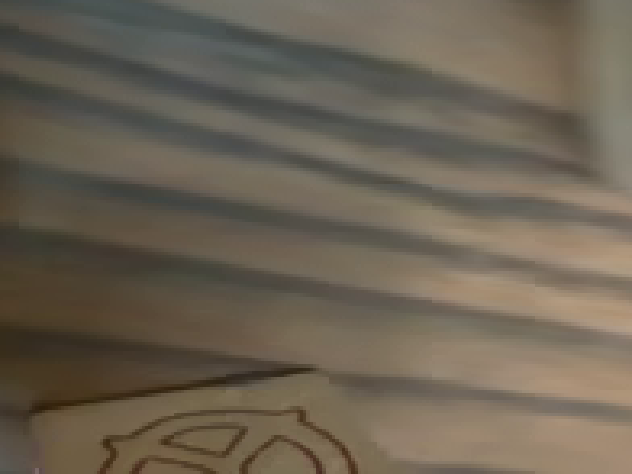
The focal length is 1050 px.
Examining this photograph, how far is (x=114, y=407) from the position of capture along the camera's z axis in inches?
3.89

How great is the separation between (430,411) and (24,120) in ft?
0.180

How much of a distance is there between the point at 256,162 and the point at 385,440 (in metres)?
0.037

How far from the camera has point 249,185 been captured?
0.318 ft

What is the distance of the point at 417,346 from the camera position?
0.111 m

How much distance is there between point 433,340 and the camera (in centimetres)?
11.2

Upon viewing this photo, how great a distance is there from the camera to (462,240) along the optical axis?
108 mm

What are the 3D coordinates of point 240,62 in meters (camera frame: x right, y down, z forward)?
(-0.007, -0.015, 0.092)

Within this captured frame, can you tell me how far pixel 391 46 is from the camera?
9.7cm

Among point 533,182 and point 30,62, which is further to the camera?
point 533,182

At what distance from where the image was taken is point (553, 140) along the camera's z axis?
10.7cm

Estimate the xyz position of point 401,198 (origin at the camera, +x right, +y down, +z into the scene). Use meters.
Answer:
(0.008, -0.003, 0.103)

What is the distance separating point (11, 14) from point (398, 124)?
36 mm

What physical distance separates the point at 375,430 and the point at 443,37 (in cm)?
4.2

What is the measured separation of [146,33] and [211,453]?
3.7cm

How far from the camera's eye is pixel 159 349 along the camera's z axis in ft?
0.328

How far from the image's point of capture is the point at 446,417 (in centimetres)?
11.7

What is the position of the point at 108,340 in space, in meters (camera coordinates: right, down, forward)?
(-0.020, 0.010, 0.098)
